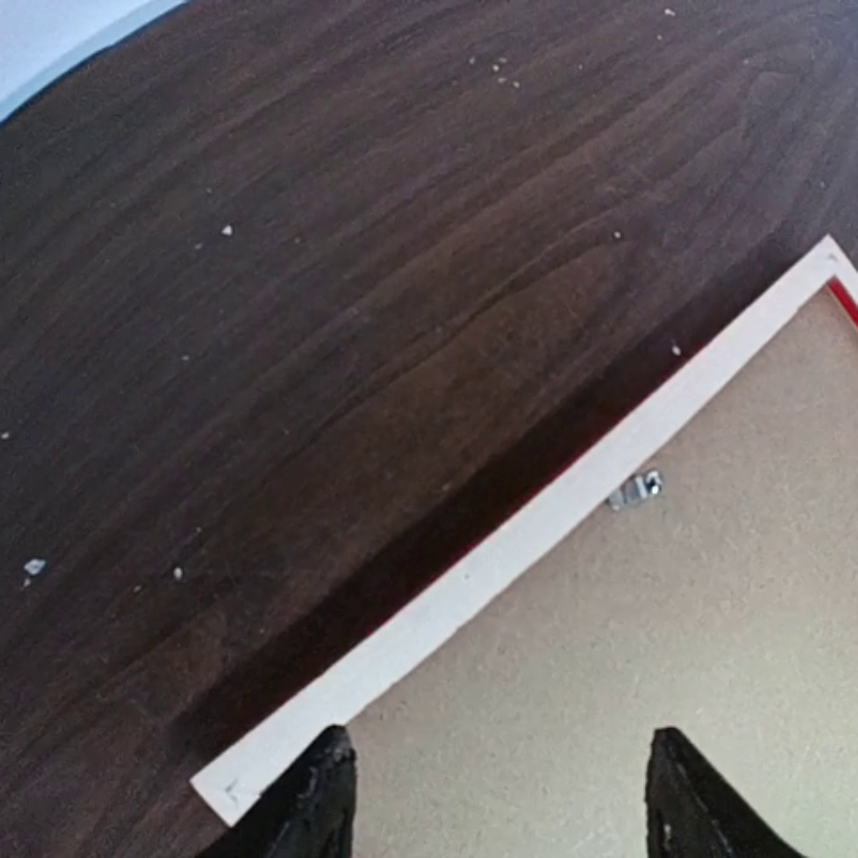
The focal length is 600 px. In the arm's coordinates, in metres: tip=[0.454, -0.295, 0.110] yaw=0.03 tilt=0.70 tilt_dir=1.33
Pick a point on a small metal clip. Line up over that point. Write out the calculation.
Small metal clip: at (642, 487)
Going straight down, the gripper lands at: (439, 684)
Offset right in the image ≈ 0.068 m
Offset up in the image ≈ 0.065 m
Image right, in the arm's axes = (cos(yaw), sin(yaw)) = (cos(0.03), sin(0.03)) = (1.000, 0.030)
Image up, in the arm's axes = (-sin(yaw), cos(yaw)) = (-0.030, 1.000)
Move = offset right × image right + offset up × image up = 0.068 × (1.000, 0.030) + 0.065 × (-0.030, 1.000) = (0.066, 0.067) m
New position = tip + move = (0.454, -0.295) + (0.066, 0.067) = (0.520, -0.228) m
Length of the move = √(0.066² + 0.067²) = 0.094 m
Lined up before the move (within 0.02 m)? 0.094 ≥ 0.02, so no
